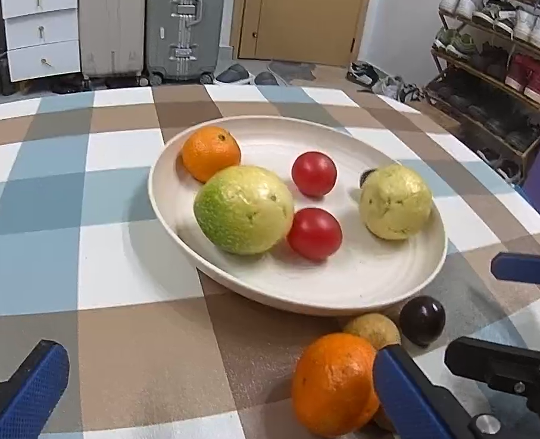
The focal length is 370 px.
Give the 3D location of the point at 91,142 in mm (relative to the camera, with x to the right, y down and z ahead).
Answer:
(-151, -69, 283)

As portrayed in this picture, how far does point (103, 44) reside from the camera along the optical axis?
1493mm

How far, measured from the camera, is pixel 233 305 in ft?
0.599

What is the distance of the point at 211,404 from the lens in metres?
0.139

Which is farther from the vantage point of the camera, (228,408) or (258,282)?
(258,282)

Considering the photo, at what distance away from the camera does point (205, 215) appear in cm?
18.1

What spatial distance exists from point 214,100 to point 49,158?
196 mm

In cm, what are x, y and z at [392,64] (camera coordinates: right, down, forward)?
(97.5, -119.5, 254.6)

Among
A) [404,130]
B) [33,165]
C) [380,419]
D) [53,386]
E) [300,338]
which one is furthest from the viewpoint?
[404,130]

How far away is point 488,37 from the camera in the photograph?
151.0 centimetres

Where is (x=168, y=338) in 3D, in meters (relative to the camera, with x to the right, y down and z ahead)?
(-0.046, 0.055, 0.159)

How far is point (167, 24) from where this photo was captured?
1541 mm

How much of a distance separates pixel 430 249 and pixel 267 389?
0.139m

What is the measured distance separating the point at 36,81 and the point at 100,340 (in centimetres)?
190.6

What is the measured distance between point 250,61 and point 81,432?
8.583 feet

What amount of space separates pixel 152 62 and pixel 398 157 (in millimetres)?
1636

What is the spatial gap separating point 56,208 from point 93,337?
0.107m

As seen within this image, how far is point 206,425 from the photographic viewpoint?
0.428 feet

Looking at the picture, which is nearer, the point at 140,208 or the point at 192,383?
the point at 192,383

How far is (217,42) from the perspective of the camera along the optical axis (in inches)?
66.83

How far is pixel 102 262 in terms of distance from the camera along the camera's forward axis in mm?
186

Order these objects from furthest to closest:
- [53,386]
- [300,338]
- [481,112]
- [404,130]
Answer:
[481,112] > [404,130] > [300,338] > [53,386]

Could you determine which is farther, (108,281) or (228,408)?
(108,281)
